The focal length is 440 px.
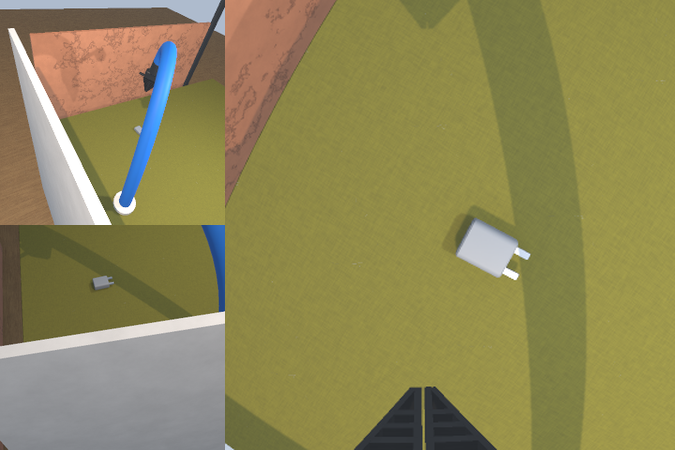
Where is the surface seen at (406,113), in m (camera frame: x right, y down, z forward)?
(-0.040, -0.105, 0.407)

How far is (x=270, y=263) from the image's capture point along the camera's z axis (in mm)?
438

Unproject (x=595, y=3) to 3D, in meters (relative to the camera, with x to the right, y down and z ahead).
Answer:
(0.145, -0.213, 0.381)

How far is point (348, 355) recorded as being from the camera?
44.8 cm

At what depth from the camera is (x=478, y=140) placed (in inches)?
16.05

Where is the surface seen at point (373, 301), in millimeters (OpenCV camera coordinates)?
(-76, 76, 437)

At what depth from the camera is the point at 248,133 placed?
884 mm

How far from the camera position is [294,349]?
0.451 metres

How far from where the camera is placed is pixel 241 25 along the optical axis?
63.4 centimetres

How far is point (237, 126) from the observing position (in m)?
0.822

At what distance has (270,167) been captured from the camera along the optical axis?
422 millimetres

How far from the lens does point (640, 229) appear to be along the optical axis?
1.347 feet
